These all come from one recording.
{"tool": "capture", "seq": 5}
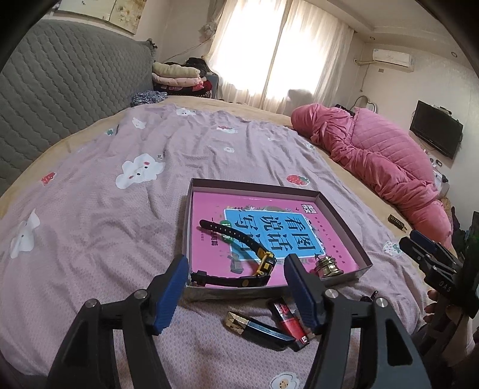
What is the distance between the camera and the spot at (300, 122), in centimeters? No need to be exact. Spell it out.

one hundred four centimetres

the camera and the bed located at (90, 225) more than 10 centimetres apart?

yes

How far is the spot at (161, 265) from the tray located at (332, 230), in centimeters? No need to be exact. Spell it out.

thirty-three centimetres

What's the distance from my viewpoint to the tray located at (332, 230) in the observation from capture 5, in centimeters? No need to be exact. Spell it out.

thirty-five centimetres

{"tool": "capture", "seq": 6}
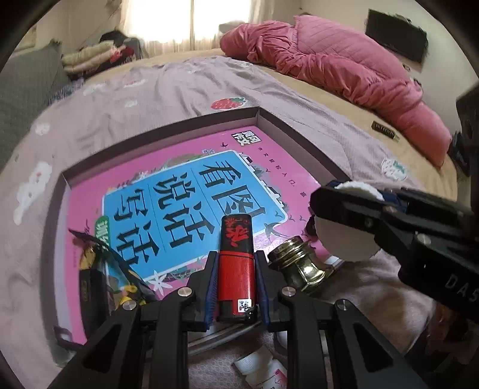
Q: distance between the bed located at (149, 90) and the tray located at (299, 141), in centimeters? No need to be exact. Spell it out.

forty-two centimetres

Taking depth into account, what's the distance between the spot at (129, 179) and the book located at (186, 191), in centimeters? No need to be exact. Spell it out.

eight centimetres

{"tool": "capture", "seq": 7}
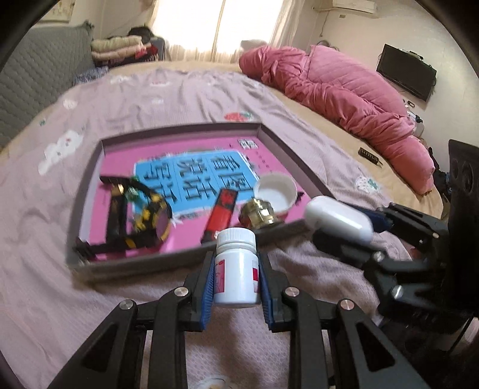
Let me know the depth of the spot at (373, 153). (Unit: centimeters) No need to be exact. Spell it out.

fifty-three centimetres

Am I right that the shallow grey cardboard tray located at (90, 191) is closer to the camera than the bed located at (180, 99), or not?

yes

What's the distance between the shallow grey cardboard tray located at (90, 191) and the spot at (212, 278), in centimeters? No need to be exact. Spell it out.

twenty centimetres

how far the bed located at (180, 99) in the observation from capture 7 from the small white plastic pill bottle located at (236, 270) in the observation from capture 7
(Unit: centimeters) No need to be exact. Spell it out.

fifty-one centimetres

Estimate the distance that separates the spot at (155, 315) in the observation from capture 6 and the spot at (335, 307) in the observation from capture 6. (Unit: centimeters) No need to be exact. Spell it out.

eight centimetres

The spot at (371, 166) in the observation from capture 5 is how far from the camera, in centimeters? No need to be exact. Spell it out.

sixty-seven centimetres

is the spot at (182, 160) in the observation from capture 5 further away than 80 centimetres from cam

no

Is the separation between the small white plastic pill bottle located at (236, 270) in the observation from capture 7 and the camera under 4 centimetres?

no

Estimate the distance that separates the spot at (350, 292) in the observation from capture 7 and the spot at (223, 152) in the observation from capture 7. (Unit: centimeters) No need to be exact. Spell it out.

twenty-seven centimetres

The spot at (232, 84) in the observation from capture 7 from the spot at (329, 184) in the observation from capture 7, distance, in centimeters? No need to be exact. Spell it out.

fifty-seven centimetres

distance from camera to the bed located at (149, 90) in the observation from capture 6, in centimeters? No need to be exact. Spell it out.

thirty-seven centimetres

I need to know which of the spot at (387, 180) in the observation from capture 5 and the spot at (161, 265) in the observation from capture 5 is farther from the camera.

the spot at (387, 180) in the observation from capture 5

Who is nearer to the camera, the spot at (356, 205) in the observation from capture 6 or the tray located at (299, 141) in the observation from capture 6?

the spot at (356, 205) in the observation from capture 6

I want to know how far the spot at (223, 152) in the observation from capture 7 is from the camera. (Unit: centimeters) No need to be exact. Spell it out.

twenty-nine centimetres

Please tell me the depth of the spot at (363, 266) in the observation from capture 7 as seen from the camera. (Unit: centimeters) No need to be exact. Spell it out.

nine centimetres

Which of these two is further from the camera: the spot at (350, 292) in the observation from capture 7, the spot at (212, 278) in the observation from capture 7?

the spot at (350, 292) in the observation from capture 7

